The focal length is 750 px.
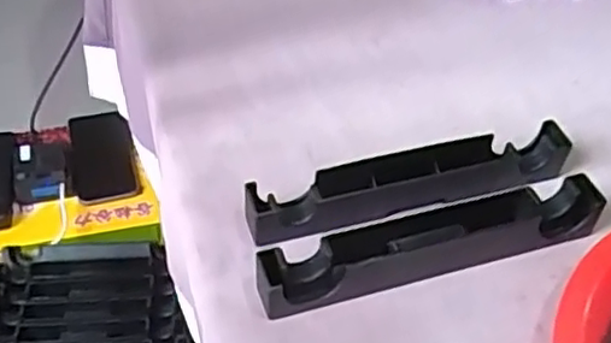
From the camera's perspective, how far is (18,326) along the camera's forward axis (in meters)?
0.743

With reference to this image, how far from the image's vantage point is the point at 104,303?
0.769m

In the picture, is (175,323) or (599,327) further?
(175,323)

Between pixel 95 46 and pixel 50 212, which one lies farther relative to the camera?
pixel 50 212

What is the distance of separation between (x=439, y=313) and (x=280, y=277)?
90 mm

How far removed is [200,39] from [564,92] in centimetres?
27.0

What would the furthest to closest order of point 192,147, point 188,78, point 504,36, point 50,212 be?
point 50,212, point 504,36, point 188,78, point 192,147

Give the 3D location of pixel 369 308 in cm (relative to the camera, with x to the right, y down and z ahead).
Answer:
(3.4, 7.3, 40.3)

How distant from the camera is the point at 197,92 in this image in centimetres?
52.0

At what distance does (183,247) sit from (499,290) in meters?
0.180

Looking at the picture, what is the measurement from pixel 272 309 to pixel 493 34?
0.316 meters

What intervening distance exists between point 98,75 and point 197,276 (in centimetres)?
51.5

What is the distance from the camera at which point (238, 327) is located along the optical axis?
1.273 ft

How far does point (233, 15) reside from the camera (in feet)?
2.000

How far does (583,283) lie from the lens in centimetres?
40.0

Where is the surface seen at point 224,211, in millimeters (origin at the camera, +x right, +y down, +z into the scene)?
(-48, 23, 442)

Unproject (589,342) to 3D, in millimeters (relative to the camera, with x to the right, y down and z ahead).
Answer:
(143, 86, 382)

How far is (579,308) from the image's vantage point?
0.392 meters

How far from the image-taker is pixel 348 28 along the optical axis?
0.589m

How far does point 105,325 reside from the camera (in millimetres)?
750

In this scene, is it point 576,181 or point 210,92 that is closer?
point 576,181

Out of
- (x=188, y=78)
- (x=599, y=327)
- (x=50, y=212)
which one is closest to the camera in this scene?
(x=599, y=327)

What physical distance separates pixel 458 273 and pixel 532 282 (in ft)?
0.135
